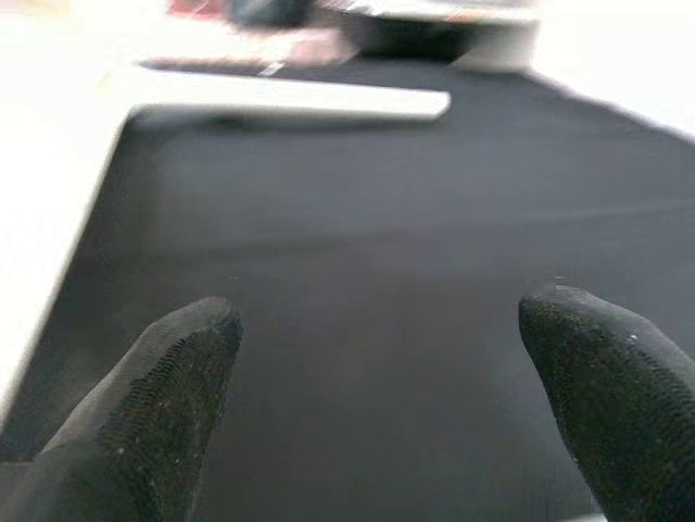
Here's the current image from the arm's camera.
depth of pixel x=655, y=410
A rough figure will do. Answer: 0.06 metres, roughly.
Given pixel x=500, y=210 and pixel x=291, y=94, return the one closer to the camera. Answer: Pixel x=500, y=210 is nearer.
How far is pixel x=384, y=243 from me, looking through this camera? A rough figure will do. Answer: That's 0.31 metres.
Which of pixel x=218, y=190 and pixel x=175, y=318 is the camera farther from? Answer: Pixel x=218, y=190 is the farther one.
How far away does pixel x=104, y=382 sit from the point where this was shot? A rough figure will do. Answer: Pixel x=104, y=382 sits about 0.07 metres away.
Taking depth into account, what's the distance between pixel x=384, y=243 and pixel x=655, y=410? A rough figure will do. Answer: Roughly 0.25 metres in a straight line.
